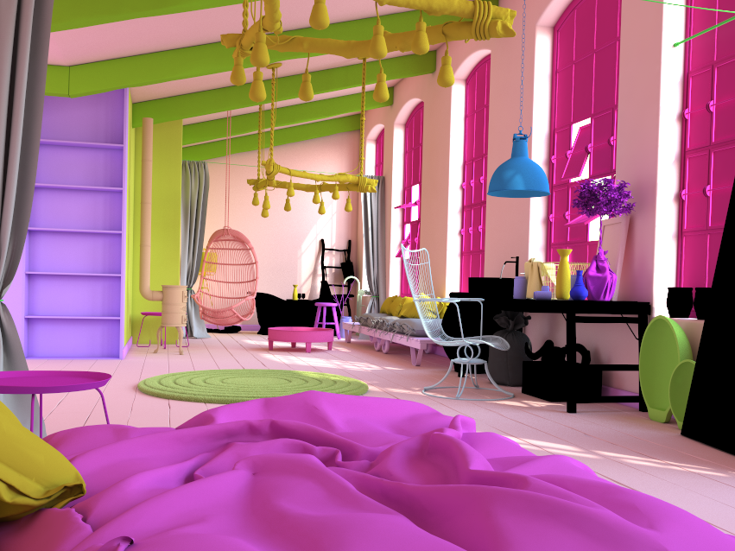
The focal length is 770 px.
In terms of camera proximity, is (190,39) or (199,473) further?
(190,39)

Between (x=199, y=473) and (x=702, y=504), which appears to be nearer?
(x=199, y=473)

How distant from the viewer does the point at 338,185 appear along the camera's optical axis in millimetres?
10127

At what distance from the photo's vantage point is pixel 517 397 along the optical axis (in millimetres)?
6232

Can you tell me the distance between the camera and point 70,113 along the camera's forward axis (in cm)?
845

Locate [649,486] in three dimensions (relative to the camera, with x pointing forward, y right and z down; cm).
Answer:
(346, 128, 96)

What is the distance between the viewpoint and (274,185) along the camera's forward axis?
10.1 m

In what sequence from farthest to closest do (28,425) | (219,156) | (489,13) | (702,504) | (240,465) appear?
1. (219,156)
2. (489,13)
3. (28,425)
4. (702,504)
5. (240,465)

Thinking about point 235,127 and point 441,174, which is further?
point 235,127

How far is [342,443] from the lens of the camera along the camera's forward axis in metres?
2.18

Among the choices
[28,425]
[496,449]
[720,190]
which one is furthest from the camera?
[720,190]

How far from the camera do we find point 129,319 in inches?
393

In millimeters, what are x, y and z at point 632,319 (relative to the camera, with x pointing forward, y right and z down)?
(5692, 1967, 325)

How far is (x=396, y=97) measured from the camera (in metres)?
12.4

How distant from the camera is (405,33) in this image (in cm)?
468

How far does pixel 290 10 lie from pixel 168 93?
9.00 feet

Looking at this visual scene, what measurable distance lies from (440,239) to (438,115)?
1.70 m

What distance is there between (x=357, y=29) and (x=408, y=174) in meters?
4.35

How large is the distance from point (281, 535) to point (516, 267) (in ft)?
19.7

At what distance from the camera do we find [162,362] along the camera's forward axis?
820cm

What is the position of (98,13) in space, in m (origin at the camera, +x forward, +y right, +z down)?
(5.64, -1.96, -1.91)

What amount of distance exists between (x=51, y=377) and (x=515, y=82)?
6.12 meters

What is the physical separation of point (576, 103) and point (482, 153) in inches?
87.5
